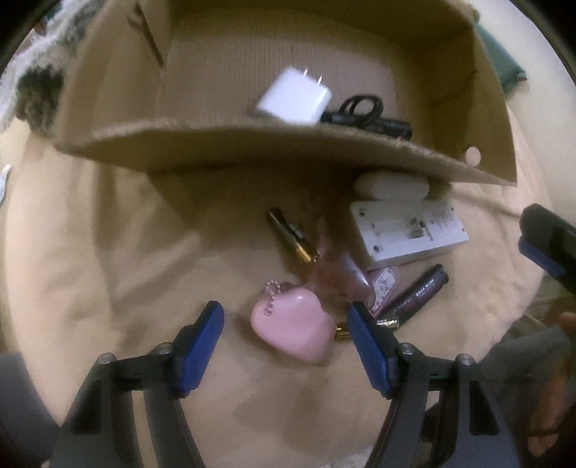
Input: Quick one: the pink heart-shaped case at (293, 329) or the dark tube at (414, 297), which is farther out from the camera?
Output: My answer is the dark tube.
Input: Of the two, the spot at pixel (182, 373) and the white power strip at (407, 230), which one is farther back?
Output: The white power strip at (407, 230) sits farther back.
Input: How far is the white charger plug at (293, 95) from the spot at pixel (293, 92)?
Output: Somewhere around 0.3 cm.
